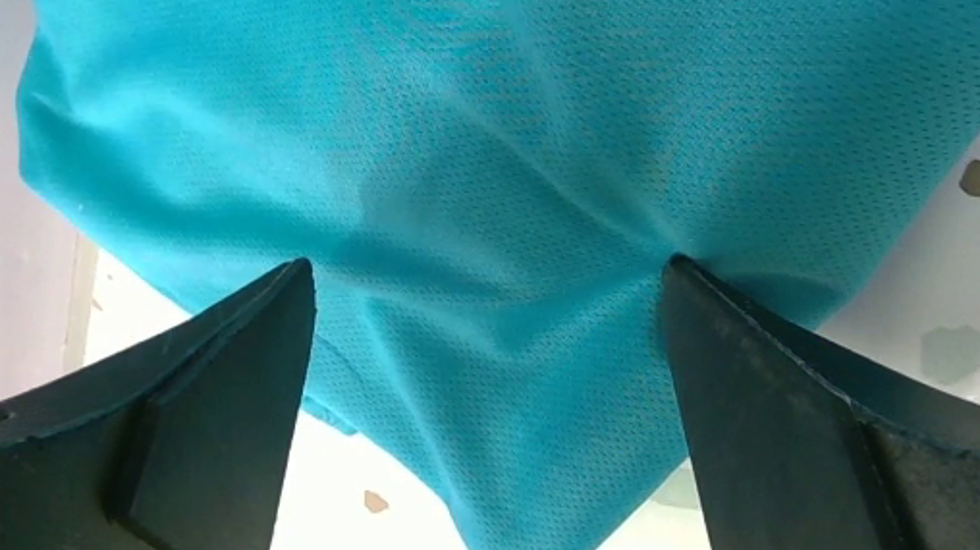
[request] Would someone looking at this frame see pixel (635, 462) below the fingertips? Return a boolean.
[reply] true
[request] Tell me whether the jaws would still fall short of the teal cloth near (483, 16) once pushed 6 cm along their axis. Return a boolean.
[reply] false
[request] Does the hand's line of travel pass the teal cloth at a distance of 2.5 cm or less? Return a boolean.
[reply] false
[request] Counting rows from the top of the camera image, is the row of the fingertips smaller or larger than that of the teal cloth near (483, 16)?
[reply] larger
